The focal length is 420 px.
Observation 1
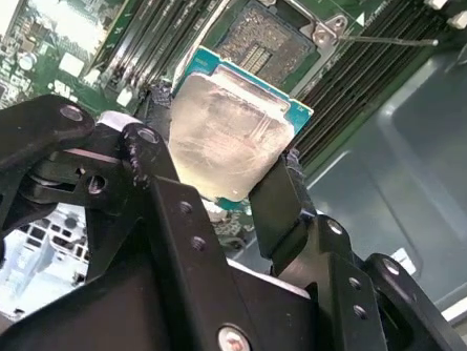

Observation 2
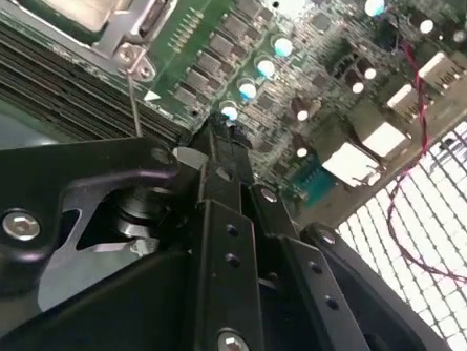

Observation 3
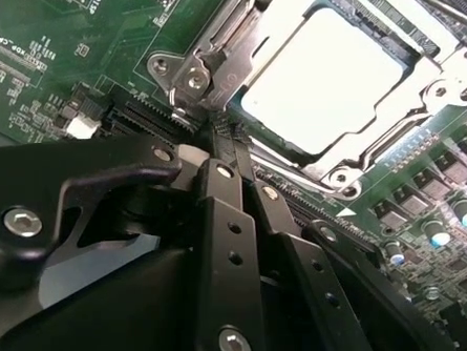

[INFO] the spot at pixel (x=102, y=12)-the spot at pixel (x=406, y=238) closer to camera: the spot at pixel (x=102, y=12)
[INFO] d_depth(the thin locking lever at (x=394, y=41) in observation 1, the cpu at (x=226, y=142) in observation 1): 12 centimeters
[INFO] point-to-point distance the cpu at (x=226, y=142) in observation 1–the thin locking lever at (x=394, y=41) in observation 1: 17 centimeters
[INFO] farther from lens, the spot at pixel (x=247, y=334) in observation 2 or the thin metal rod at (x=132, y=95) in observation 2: the thin metal rod at (x=132, y=95) in observation 2
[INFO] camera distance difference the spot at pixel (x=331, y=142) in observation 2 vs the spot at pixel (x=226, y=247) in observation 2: 12 centimeters
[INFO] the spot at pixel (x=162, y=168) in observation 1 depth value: 10 centimeters
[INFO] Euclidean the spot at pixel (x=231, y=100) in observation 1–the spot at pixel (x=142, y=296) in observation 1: 8 centimeters
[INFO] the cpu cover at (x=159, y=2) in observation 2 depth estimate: 18 centimeters
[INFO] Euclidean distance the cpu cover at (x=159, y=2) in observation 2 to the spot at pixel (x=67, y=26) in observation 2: 4 centimeters
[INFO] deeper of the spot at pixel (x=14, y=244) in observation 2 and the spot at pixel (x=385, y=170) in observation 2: the spot at pixel (x=385, y=170) in observation 2
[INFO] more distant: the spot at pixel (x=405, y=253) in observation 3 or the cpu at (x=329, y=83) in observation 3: the spot at pixel (x=405, y=253) in observation 3
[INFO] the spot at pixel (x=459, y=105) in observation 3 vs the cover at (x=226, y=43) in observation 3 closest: the cover at (x=226, y=43) in observation 3
